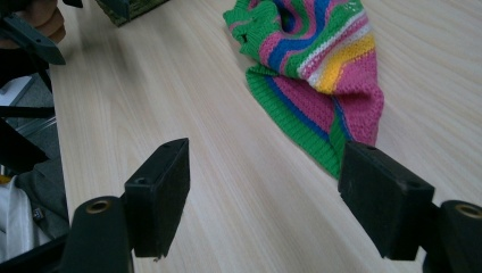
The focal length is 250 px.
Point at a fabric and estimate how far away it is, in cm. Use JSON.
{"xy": [305, 36], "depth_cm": 20.7}
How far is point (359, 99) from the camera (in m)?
0.168
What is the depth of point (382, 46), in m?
0.226
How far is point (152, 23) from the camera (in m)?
0.326
